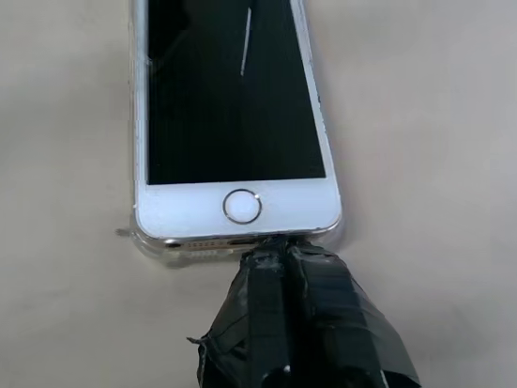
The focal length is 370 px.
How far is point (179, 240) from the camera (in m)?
0.095
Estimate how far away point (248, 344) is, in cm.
5.8
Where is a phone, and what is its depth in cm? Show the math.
Position in the image: (234, 171)
Endpoints: (132, 126), (324, 124)
Apparent size = sqrt((324 - 132)**2 + (126 - 124)**2) = 192 px
Actual size ~ 5.4 cm
Distance = focal length * actual size / apparent size = 370 * 5.4 / 192 = 10.4 cm
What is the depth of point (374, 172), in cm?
11.4
